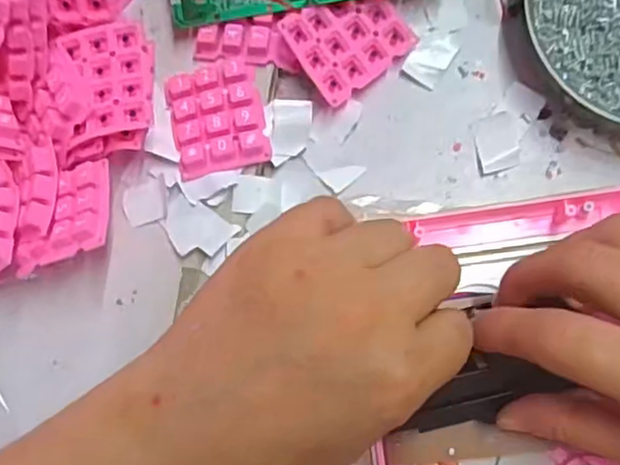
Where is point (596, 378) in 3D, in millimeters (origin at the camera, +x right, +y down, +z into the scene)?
(92, 48, 198)

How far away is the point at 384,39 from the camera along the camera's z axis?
0.350m

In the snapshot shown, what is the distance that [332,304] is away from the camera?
181 millimetres

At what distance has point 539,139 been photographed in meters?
0.338

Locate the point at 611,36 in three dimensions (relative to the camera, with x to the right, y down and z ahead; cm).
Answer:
(15.1, -9.5, 33.9)

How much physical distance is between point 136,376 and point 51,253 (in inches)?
5.50

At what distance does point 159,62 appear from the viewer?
1.167 ft

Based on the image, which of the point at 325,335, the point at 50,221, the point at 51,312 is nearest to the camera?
the point at 325,335

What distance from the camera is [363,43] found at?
348 millimetres

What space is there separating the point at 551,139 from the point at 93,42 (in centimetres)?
24.1

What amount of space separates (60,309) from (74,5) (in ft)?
0.511

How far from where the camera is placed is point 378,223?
0.730 feet

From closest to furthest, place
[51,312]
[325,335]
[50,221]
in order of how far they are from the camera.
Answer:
[325,335] → [50,221] → [51,312]

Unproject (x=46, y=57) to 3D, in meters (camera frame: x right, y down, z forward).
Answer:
(-0.130, -0.082, 0.315)

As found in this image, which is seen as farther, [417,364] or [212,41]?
[212,41]

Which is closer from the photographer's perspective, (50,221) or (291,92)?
(50,221)

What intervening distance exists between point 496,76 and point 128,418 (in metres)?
0.264

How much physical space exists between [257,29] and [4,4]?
12.2cm

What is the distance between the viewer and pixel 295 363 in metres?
0.176

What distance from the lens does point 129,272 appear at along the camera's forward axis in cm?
33.7

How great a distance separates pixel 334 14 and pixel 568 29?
4.69 inches

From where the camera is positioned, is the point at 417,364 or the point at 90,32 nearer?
the point at 417,364

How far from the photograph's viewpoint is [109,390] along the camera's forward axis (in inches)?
7.53
